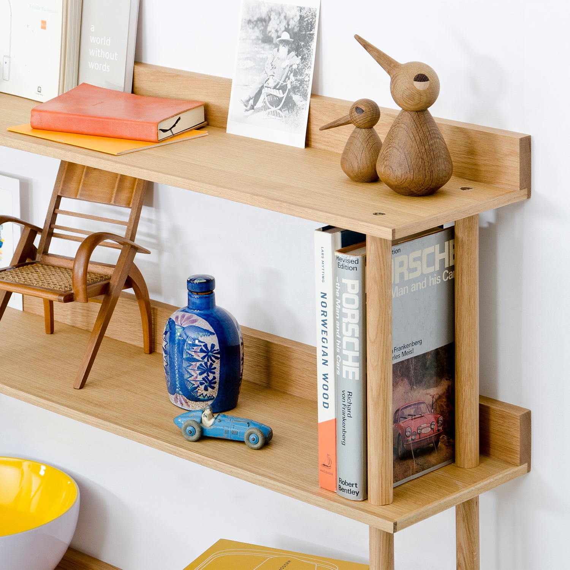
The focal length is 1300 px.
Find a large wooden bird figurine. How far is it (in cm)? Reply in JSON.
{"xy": [411, 130], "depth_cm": 110.3}
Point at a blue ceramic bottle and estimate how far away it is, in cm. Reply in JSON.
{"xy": [202, 351], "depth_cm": 130.5}
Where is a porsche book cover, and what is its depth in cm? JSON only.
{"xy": [423, 355], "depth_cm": 115.6}
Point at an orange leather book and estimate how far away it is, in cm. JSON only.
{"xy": [117, 114], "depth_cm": 129.3}
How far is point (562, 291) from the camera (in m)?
1.171
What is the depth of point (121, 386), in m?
1.379
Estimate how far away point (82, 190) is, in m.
1.501
